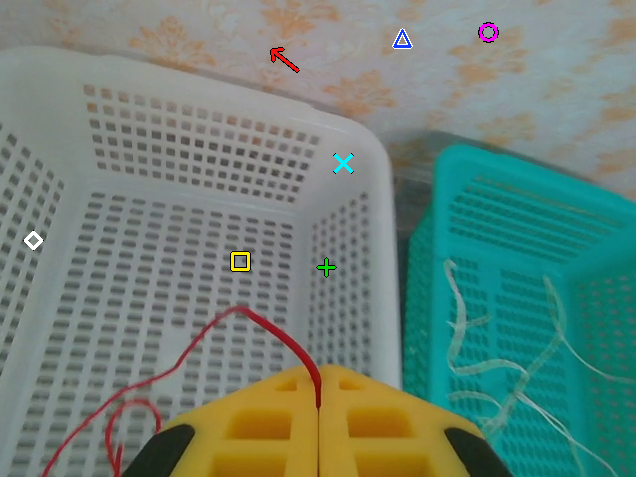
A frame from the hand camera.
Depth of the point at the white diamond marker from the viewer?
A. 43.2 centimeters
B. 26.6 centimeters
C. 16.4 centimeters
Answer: B
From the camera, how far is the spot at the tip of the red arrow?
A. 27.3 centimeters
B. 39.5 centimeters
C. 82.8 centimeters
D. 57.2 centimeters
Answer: A
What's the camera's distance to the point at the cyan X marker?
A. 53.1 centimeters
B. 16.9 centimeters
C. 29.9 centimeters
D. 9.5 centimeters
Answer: C
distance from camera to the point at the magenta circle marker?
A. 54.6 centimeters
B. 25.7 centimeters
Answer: B
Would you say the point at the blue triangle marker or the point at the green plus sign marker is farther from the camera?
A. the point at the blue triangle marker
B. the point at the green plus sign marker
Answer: B
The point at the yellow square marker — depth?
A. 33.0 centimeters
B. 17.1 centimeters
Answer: A
